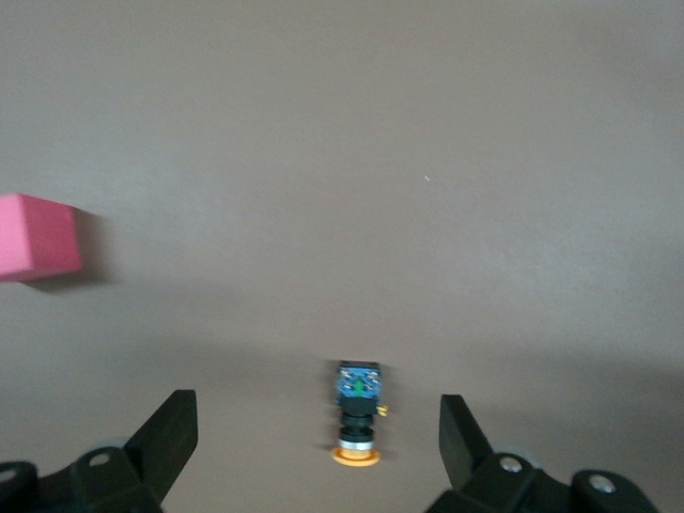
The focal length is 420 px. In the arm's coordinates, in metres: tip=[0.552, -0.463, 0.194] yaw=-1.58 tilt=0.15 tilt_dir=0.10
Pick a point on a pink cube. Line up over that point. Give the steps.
Pink cube: pixel (39, 245)
Where the gripper would land: (338, 347)
Gap right in the picture: about -0.230 m
Gap up in the picture: about 0.088 m
Picture right, in the arm's axes = (cos(yaw), sin(yaw)) = (cos(-1.58), sin(-1.58)) = (-0.009, -1.000)
Picture up, in the arm's axes = (-sin(yaw), cos(yaw)) = (1.000, -0.009)
Move = gap right * picture right + gap up * picture up = -0.230 * (-0.009, -1.000) + 0.088 * (1.000, -0.009) = (0.090, 0.229) m
Target = tip + move = (0.552, -0.463) + (0.090, 0.229) = (0.642, -0.234) m
Length of the move = sqrt(0.090^2 + 0.229^2) = 0.246 m
Already lined up (within 0.02 m)? 0.246 >= 0.02, so no
